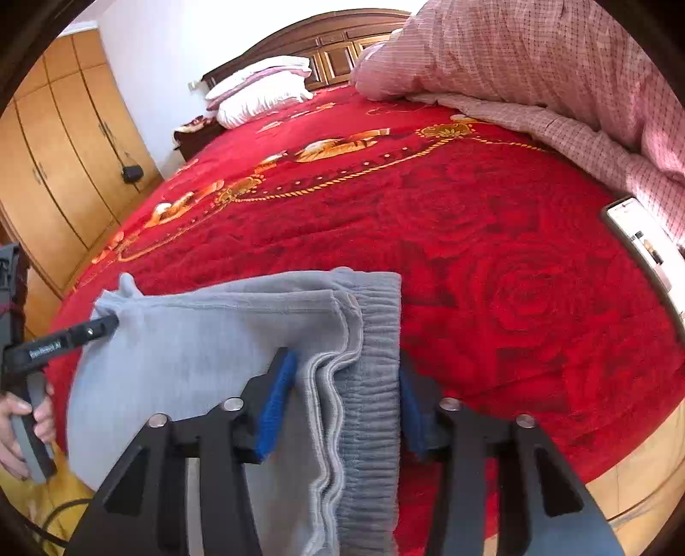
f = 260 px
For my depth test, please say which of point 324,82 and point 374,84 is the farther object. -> Point 324,82
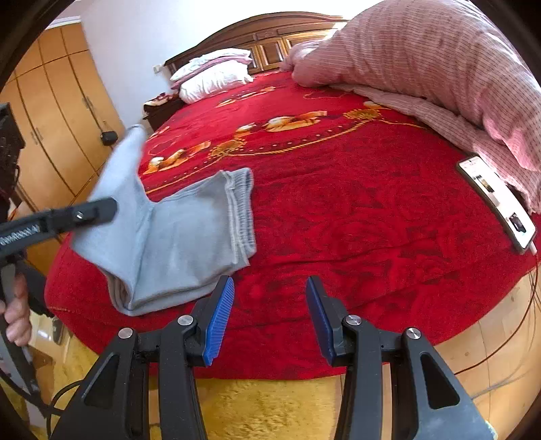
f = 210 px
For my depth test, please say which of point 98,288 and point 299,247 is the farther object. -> Point 98,288
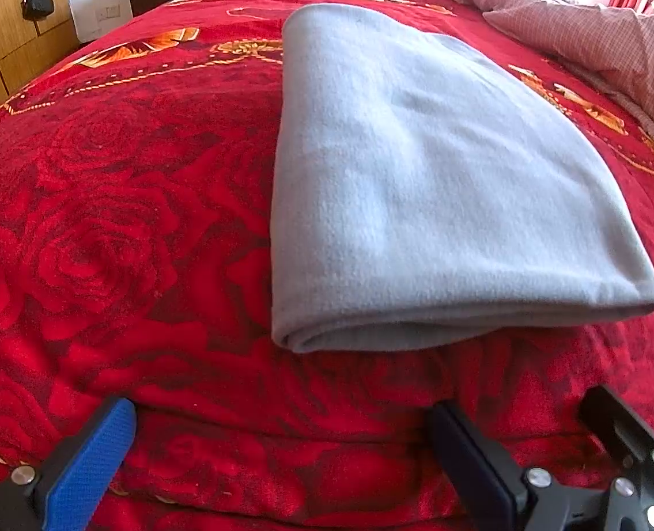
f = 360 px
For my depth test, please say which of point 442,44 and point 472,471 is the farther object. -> Point 442,44
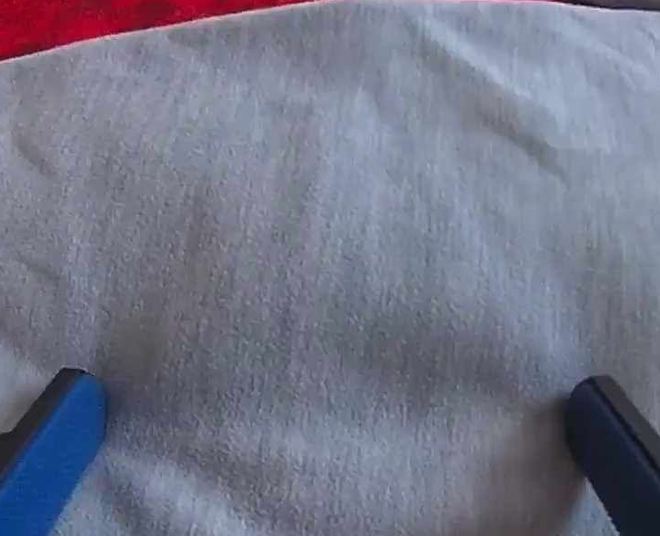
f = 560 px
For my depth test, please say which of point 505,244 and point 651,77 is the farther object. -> Point 651,77
